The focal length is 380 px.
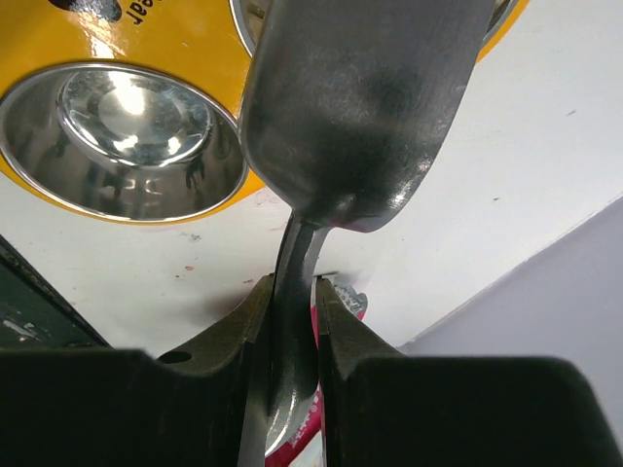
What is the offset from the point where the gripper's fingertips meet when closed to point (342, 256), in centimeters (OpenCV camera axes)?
(4.4, 0.5, 36.1)

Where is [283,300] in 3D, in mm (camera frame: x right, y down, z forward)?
(-9, 19, 116)

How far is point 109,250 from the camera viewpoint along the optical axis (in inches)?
15.81

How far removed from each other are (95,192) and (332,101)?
23.7 cm

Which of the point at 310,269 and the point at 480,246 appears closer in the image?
the point at 310,269

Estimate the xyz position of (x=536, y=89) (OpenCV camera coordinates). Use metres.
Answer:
(0.181, -0.121, 0.307)

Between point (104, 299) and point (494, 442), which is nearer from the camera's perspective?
point (494, 442)

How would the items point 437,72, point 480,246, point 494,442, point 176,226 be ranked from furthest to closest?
point 480,246, point 176,226, point 437,72, point 494,442

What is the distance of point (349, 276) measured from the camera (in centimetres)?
57.6

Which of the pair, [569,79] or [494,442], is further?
[569,79]

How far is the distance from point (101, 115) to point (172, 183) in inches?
2.57

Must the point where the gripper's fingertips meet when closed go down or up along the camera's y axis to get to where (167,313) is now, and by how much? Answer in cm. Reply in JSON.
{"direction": "down", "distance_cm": 9.7}

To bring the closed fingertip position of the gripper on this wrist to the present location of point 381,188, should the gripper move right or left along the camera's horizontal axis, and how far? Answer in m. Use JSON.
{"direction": "right", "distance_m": 0.024}

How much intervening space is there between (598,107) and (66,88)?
0.421 metres

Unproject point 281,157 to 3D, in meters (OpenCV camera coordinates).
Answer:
(-0.008, -0.021, 0.099)

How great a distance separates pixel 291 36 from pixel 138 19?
11.3 centimetres

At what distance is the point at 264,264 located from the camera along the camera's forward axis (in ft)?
1.614

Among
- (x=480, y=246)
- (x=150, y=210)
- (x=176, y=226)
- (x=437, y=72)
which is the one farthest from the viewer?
(x=480, y=246)

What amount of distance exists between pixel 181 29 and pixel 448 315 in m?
0.858

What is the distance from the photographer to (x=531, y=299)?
66.7 cm

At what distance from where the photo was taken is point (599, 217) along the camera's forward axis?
1.764 ft

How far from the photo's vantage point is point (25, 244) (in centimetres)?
36.7

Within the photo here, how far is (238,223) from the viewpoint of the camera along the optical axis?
399mm

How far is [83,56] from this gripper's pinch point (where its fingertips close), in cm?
14.5

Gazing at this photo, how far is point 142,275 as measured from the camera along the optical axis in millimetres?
464

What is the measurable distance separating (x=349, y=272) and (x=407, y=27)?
0.491 m

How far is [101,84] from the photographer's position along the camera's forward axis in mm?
229
